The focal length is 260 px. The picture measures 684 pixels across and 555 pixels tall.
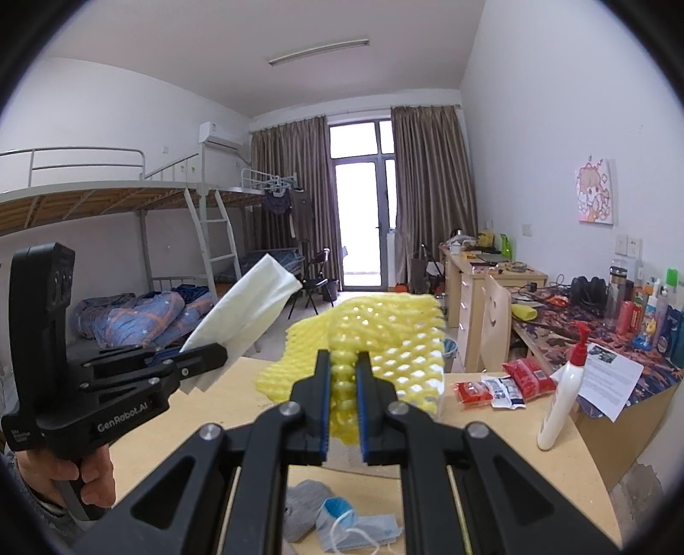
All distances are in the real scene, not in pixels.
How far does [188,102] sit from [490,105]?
11.698ft

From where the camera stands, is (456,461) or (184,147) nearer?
(456,461)

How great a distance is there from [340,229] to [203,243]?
247.5 centimetres

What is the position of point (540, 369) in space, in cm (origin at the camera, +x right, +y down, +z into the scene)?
(40.7, 16.3, 40.7)

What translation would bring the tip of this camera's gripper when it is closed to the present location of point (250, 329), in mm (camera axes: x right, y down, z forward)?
(-67, -8, 49)

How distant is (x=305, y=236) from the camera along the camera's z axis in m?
3.644

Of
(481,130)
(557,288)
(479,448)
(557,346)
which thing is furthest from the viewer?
(481,130)

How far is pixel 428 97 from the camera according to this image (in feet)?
9.423

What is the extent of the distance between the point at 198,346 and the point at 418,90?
4.186 m

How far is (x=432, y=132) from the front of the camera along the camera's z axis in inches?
117.60

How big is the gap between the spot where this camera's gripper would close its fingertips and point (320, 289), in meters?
3.417

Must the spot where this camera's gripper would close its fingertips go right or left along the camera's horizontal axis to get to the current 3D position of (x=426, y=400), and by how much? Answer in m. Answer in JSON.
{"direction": "right", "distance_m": 0.037}

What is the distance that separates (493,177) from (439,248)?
43.86 inches

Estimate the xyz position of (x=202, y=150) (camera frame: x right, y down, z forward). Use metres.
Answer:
(-1.125, -1.127, 1.661)

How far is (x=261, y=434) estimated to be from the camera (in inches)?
2.50

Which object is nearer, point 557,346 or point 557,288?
point 557,346

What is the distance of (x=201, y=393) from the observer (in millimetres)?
483

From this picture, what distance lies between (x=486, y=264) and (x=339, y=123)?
308.0 centimetres

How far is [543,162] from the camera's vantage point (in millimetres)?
1158

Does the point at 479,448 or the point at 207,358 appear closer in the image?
the point at 479,448

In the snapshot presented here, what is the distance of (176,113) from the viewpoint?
7.145ft

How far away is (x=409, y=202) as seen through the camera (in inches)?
130.49

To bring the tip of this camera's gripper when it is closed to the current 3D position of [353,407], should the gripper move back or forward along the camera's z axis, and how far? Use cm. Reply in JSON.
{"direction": "back", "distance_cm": 2.2}

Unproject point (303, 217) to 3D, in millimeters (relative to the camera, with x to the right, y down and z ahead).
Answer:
(-540, -1012, 3518)

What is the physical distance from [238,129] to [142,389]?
443.6 centimetres

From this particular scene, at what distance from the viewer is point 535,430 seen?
30.1 centimetres

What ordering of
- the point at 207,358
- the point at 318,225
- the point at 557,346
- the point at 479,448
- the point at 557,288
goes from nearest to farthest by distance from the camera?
the point at 479,448 < the point at 207,358 < the point at 557,346 < the point at 557,288 < the point at 318,225
